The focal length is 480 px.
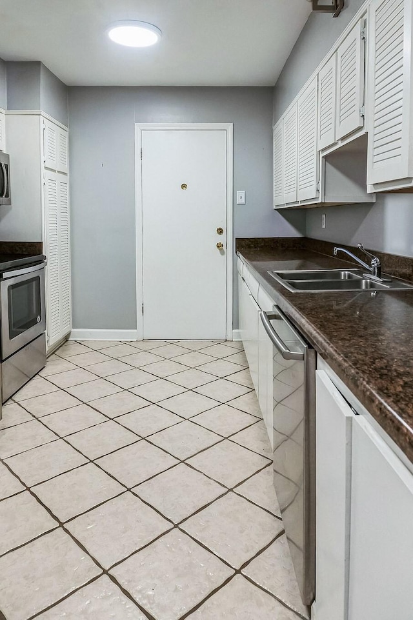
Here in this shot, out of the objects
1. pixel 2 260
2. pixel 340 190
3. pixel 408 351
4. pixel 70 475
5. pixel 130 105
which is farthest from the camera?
pixel 130 105

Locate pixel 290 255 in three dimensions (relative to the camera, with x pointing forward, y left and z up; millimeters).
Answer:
(3740, -662, 431)

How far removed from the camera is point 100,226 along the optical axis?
178 inches

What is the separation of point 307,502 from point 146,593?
0.61m

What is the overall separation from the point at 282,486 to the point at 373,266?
1.10 metres

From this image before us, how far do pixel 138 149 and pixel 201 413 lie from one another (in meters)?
2.72

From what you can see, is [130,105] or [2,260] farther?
[130,105]

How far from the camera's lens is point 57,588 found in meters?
1.48

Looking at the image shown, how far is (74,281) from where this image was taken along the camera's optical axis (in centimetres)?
459

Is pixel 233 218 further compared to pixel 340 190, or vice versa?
pixel 233 218

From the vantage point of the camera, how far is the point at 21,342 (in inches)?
127

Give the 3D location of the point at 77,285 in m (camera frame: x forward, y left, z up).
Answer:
(4.59, 1.24, 0.24)

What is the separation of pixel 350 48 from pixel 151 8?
1484mm

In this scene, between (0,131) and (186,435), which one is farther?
(0,131)

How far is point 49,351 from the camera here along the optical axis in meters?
4.04

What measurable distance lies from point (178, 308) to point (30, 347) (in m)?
1.61

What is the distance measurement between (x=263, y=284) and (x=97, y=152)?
2.89 m

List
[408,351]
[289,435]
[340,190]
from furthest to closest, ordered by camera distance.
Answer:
[340,190]
[289,435]
[408,351]

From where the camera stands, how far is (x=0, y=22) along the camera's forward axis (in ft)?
9.95

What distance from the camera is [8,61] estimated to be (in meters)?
3.68

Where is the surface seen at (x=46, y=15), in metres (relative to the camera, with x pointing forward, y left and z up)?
(2.94, 0.99, 1.82)

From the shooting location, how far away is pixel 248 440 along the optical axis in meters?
2.48

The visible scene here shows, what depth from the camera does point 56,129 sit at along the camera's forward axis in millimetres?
4051
